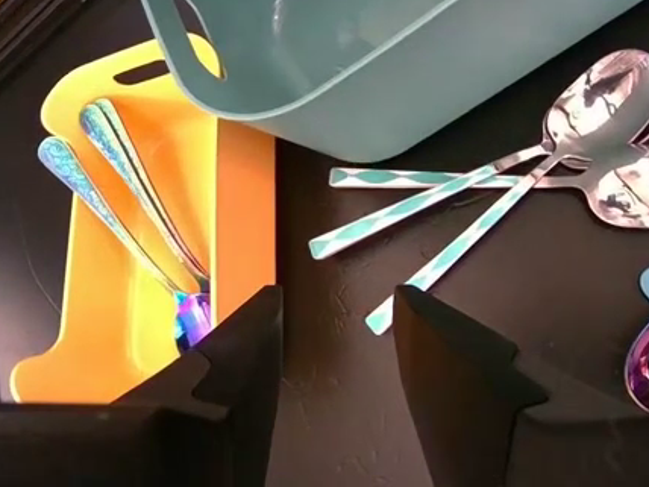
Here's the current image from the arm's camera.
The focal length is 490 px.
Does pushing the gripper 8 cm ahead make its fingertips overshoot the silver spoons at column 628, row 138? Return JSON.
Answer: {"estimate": false}
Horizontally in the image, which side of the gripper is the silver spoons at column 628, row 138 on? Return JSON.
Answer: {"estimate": "right"}
